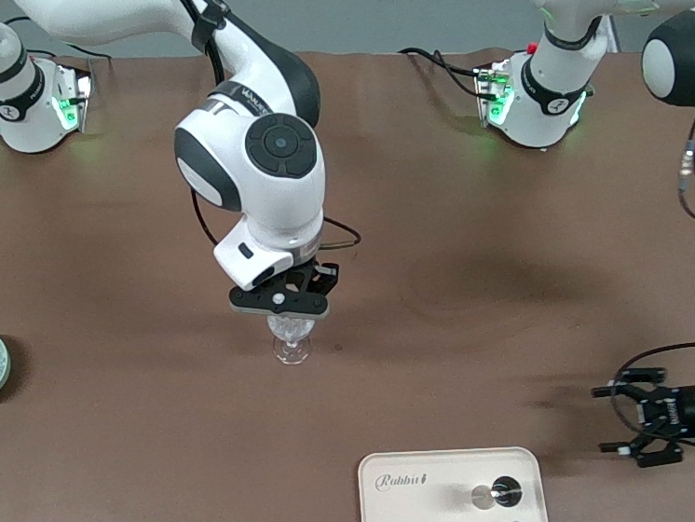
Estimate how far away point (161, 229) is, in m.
1.226
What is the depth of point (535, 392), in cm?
109.1
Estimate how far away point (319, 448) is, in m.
1.065
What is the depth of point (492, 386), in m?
1.097
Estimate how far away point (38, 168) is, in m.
1.289
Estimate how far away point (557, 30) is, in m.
1.034
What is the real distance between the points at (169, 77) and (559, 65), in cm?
79.8
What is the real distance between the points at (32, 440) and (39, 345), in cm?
17.9
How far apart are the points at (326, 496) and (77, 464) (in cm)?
43.3
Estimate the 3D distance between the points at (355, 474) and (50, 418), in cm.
54.7
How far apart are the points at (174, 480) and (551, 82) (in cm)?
99.2
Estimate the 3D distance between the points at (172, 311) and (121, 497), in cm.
34.8
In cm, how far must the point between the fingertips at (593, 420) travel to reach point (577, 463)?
14.3
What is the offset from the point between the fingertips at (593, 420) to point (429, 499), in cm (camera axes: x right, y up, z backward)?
-23.0, -14.3, -9.0
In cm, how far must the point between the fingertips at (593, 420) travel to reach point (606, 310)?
30.1
